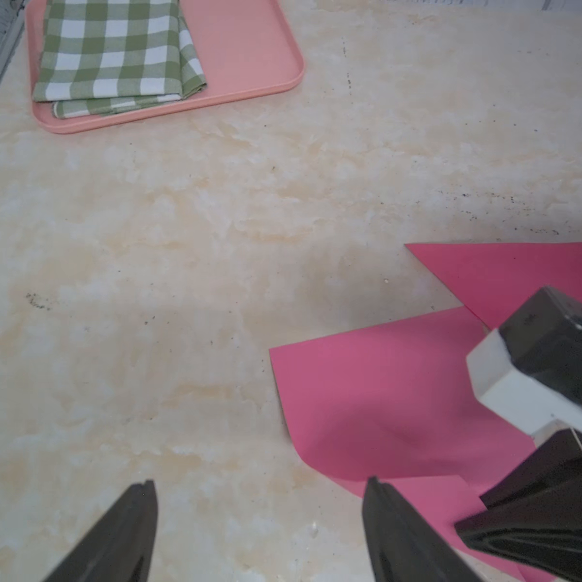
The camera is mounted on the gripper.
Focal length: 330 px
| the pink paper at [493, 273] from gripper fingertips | 0.309 meters. |
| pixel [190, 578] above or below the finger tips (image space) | Below. |
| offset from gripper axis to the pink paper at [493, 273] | Right 0.224 meters, down 0.024 meters. |
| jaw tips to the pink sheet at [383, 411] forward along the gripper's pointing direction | 0.128 meters. |
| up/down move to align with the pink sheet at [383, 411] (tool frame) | Down 0.098 meters. |
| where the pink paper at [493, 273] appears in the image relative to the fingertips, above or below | Above. |
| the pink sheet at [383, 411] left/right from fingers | Right 0.107 meters. |
